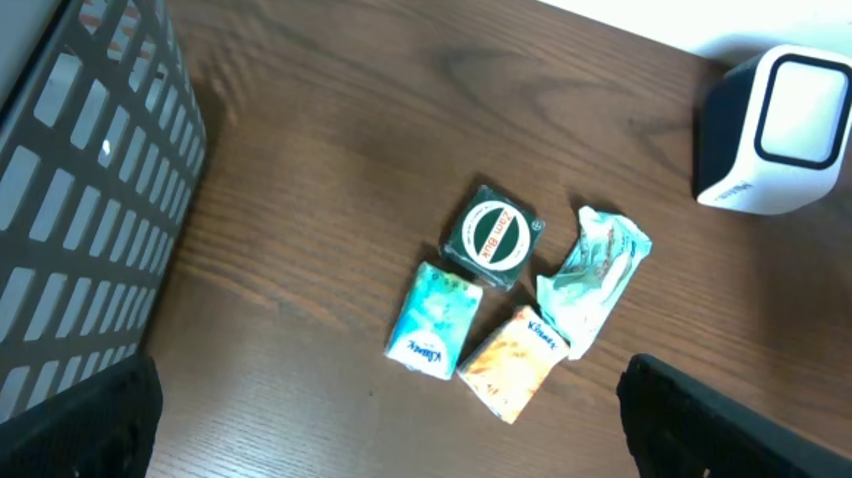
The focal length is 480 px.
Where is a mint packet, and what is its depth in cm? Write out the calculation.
Position in the image: (443, 299)
Opposite edges: (416, 369), (451, 274)
Apparent size = sqrt((451 - 416)^2 + (369 - 274)^2) = 101 px
Physical size: about 7.5 cm
Depth = focal length * physical size / apparent size = 480 * 7.5 / 101 = 35.6 cm
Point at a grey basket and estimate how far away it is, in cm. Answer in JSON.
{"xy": [62, 132], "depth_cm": 16.2}
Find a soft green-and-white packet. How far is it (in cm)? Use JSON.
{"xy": [577, 295], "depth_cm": 36.3}
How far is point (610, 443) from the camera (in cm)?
37.7
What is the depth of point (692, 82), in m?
0.461
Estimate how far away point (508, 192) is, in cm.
41.6
